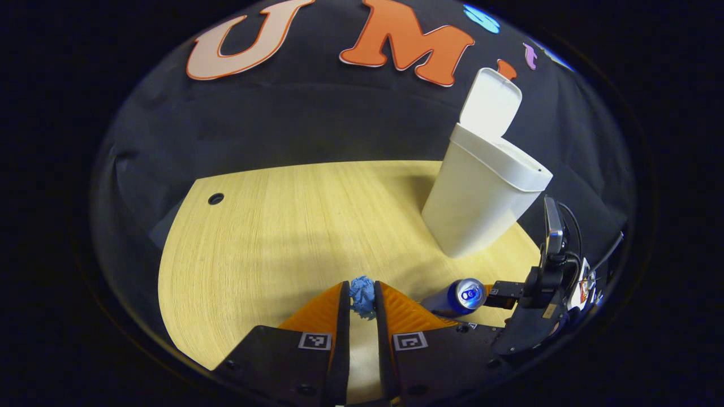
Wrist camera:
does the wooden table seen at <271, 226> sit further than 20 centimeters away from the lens Yes.
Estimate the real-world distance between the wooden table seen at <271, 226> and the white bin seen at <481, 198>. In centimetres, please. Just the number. 35.6
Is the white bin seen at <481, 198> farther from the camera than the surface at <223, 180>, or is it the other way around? surface at <223, 180>
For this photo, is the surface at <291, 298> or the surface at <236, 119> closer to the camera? surface at <291, 298>
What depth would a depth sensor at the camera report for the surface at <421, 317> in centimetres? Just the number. 7.6
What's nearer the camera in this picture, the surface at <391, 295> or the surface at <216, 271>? surface at <391, 295>
